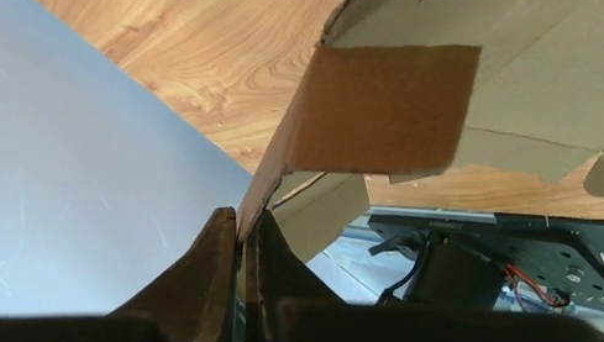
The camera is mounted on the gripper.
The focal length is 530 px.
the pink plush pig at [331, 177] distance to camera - Pink plush pig not visible.
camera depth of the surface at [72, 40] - 0.56 meters.
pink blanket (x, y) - No pink blanket in view.
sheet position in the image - [587, 0]
